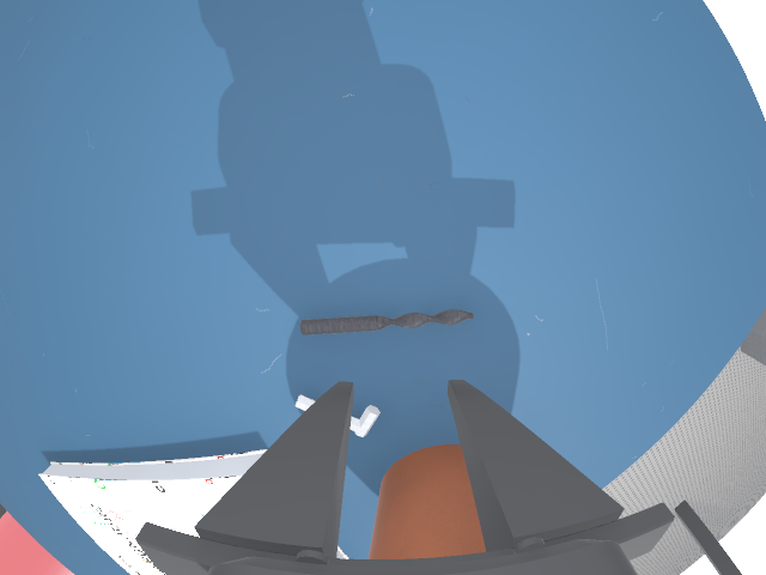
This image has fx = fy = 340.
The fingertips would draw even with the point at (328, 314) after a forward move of 17 mm.
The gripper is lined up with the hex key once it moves 18 mm to the left and 26 mm down.
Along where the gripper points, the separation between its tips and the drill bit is 13 mm.
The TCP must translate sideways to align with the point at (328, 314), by 27 mm to the left.
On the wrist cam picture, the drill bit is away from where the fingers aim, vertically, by 20 mm up.
